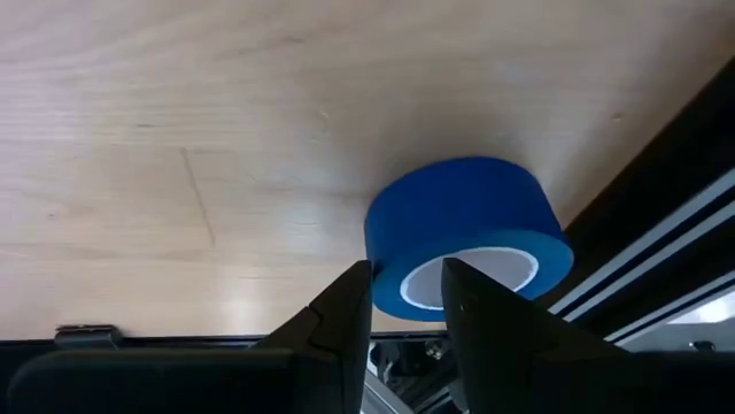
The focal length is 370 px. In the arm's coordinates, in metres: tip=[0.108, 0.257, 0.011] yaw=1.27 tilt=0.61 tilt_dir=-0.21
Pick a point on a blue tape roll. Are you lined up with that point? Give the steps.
Blue tape roll: at (467, 236)
Spot straight below the gripper: (404, 271)
Error right in the picture: about 0.013 m
Error up in the picture: about 0.022 m
Picture right, in the arm's axes = (cos(yaw), sin(yaw)) = (cos(1.27), sin(1.27)) = (0.296, 0.955)
Picture up, in the arm's axes = (-sin(yaw), cos(yaw)) = (-0.955, 0.296)
Move = error right * picture right + error up * picture up = 0.013 * (0.296, 0.955) + 0.022 * (-0.955, 0.296) = (-0.017, 0.019) m
Goal = tip + move = (0.108, 0.257) + (-0.017, 0.019) = (0.091, 0.276) m
Length of the move = sqrt((-0.017)^2 + 0.019^2) = 0.025 m
Lined up (within 0.02 m)? 0.025 >= 0.02, so no
